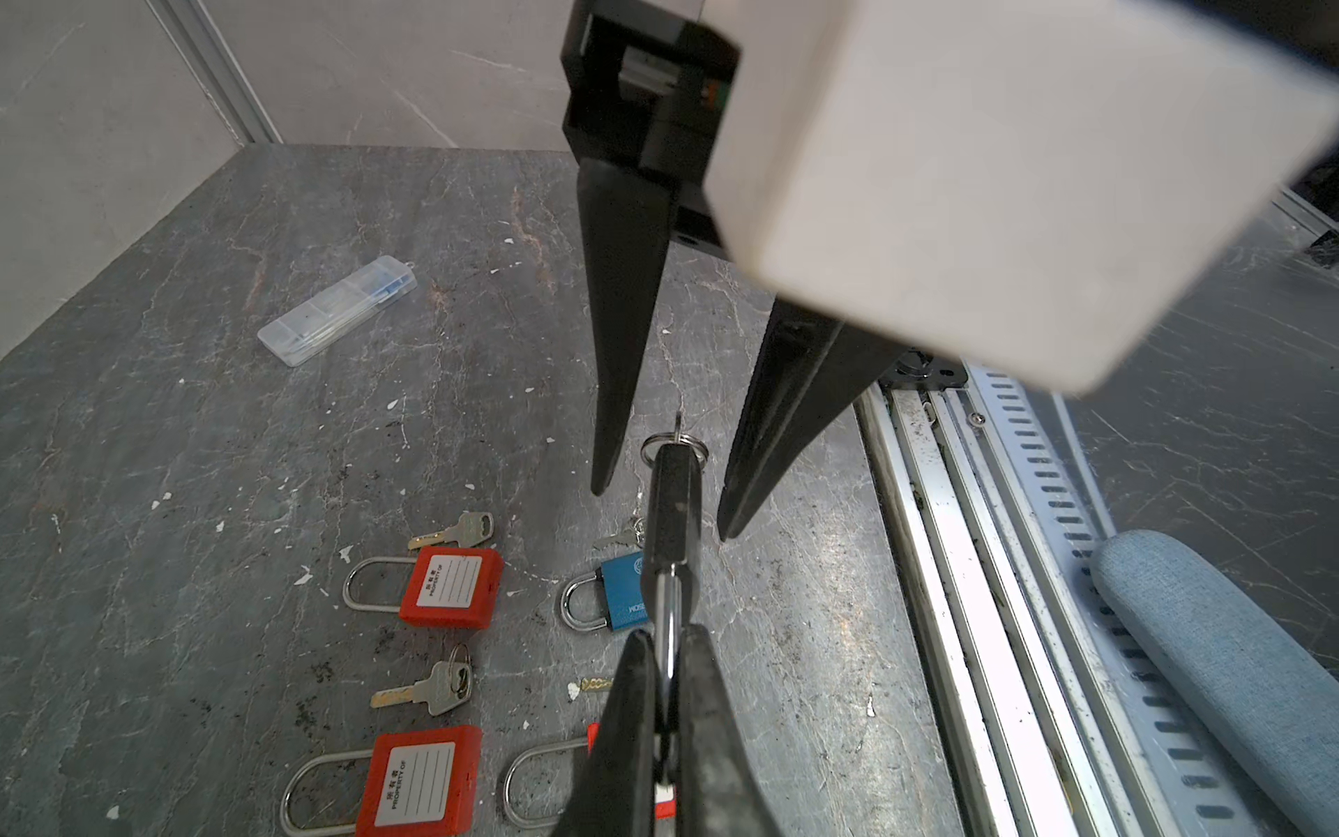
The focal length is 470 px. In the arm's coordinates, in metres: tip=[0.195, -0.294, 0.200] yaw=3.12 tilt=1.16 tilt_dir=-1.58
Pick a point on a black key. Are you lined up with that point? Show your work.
Black key: pixel (671, 508)
Going straight down, the gripper lands at: (664, 668)
Error right in the picture ≈ 0.002 m
Error up in the picture ≈ 0.025 m
Picture right, in the arm's axes = (cos(yaw), sin(yaw)) = (cos(3.12), sin(3.12)) = (-1.000, 0.022)
Picture up, in the arm's axes = (-sin(yaw), cos(yaw)) = (-0.022, -1.000)
Move = error right × picture right + error up × picture up = 0.002 × (-1.000, 0.022) + 0.025 × (-0.022, -1.000) = (-0.003, -0.025) m
New position = tip + move = (0.195, -0.294) + (-0.003, -0.025) = (0.192, -0.319) m
Length of the move = √((-0.003)² + (-0.025)²) = 0.025 m
Lined up (within 0.02 m)? 0.025 ≥ 0.02, so no
